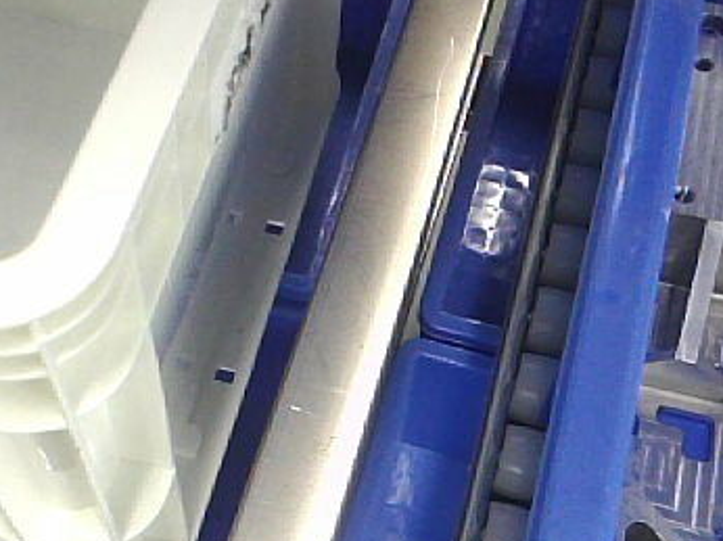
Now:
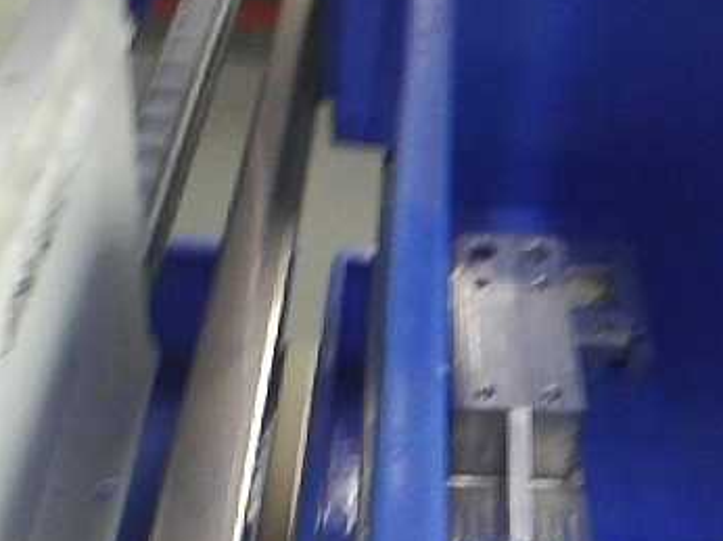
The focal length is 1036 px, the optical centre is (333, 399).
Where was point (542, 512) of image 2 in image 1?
[712, 328]
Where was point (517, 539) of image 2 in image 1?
[682, 355]
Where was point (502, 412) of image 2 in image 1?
[697, 220]
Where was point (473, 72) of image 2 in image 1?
out of view
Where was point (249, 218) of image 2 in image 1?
out of view
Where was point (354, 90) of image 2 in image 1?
out of view
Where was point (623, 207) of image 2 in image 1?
out of view
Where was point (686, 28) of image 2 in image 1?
out of view
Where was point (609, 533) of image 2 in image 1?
out of view
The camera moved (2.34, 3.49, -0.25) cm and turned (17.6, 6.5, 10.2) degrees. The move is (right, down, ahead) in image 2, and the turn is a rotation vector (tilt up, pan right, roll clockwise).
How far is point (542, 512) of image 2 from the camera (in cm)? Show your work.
Match in image 1: (712, 328)
Lens distortion: small
With the camera's turn undone = (712, 328) rotated by (-17.6, -6.5, -10.2) degrees = (599, 591)
Disparity in y = 591 - 512 = 79 px
Pixels from centre = 591 - 399 = 192 px
Depth = (focal length × move down - pixels from centre × move ahead) / disparity = (1036 × 3.49 - 192 × (-0.25)) / 79 = (3615.64 - (-48)) / 79 = 3663.64 / 79 = 46.4 cm
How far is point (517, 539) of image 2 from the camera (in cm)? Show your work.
Match in image 1: (682, 355)
Lens distortion: small
With the camera's turn undone = (682, 355) rotated by (-17.6, -6.5, -10.2) degrees = (578, 623)
Disparity in y = 623 - 539 = 84 px
Pixels from centre = 623 - 399 = 224 px
Depth = (focal length × move down - pixels from centre × move ahead) / disparity = (1036 × 3.49 - 224 × (-0.25)) / 84 = (3615.64 - (-56)) / 84 = 3671.64 / 84 = 43.7 cm
